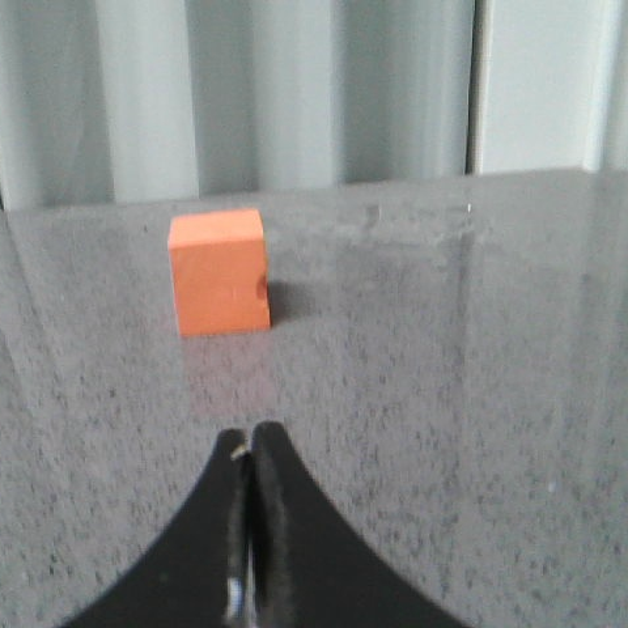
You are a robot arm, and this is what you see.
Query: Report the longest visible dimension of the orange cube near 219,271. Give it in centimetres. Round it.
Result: 8 centimeters
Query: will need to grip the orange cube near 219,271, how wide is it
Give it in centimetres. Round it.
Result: 6 centimeters
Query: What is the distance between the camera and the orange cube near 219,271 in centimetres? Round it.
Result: 40 centimeters
